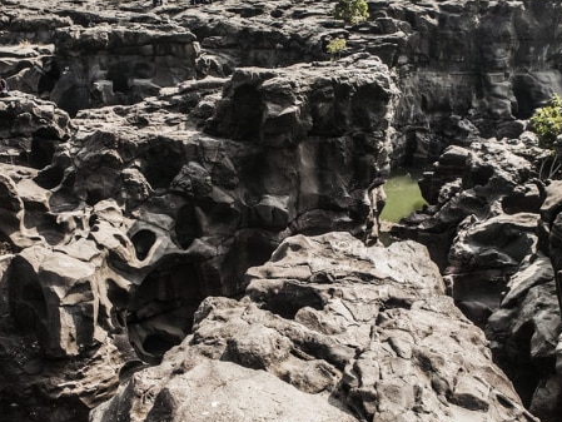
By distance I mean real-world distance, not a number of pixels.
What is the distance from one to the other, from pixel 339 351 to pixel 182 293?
1085 centimetres

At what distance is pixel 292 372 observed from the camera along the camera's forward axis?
9019 millimetres

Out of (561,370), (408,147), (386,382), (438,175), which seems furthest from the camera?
(408,147)

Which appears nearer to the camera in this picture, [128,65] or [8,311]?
[8,311]

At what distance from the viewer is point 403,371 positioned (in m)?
9.02

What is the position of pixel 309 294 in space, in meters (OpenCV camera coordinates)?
(0.53, 1.56, 11.59)

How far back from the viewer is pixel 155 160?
20463 mm

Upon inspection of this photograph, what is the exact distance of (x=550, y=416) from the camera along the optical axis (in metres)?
13.4

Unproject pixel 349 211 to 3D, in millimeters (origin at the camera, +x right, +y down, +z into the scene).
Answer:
(2447, 5, 22355)

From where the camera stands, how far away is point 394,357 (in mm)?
9303

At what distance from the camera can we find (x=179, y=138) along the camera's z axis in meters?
20.3

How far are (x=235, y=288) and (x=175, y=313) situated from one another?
231 cm

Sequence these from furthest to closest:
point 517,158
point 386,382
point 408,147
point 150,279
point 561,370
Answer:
point 408,147
point 517,158
point 150,279
point 561,370
point 386,382

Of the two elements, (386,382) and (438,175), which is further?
(438,175)

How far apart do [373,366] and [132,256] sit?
9.97 meters

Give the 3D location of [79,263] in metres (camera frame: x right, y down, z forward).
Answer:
(-4.73, 1.23, 14.42)

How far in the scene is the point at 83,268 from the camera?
14215 mm

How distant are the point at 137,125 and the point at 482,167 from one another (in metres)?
14.2

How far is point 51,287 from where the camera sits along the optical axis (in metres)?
13.6

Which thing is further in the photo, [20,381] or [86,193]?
[86,193]

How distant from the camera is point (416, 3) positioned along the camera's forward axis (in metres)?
51.0

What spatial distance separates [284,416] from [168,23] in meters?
36.5

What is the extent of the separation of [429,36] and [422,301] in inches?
1595
